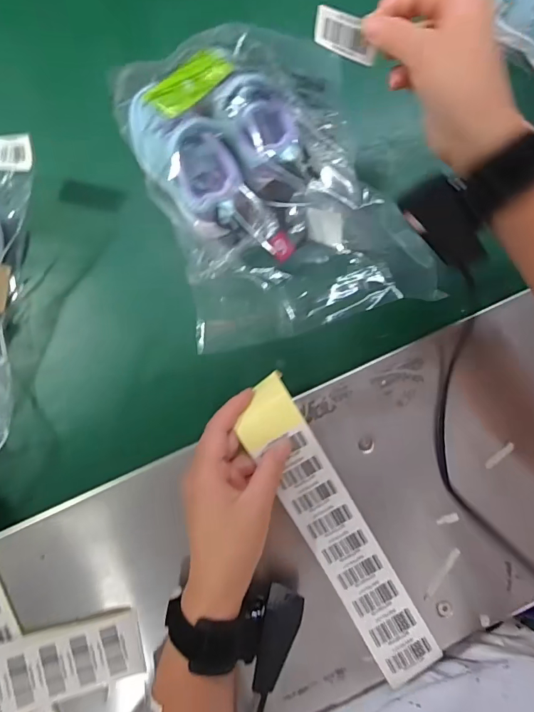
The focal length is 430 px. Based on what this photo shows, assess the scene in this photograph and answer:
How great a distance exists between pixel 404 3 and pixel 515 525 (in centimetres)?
47.1

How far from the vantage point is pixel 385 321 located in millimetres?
390

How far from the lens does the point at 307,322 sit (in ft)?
0.989

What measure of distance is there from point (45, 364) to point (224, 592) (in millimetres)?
266

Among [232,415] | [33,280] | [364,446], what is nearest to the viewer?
[232,415]

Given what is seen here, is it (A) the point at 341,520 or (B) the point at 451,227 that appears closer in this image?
(B) the point at 451,227

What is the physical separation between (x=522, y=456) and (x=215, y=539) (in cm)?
33.1

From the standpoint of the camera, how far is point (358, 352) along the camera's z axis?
0.403 m

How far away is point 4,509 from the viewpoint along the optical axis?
38.7 centimetres

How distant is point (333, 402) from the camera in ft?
1.273

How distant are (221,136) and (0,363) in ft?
0.942

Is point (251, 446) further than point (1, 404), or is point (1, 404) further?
point (1, 404)

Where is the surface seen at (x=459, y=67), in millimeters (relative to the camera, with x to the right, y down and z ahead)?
(125, -187, 281)

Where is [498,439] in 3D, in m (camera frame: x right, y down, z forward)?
(0.245, 0.088, 0.457)

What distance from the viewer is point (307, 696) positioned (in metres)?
0.355

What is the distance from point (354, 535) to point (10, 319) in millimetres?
372

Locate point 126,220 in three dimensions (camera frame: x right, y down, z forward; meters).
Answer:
(-0.136, -0.132, 0.420)

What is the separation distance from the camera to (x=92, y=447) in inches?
16.29

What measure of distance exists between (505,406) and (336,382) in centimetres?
19.9

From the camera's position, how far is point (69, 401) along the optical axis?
0.415 meters

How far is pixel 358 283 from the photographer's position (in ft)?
0.985

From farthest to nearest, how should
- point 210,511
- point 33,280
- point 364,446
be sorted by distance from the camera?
point 33,280
point 364,446
point 210,511

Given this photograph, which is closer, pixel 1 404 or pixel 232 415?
pixel 232 415
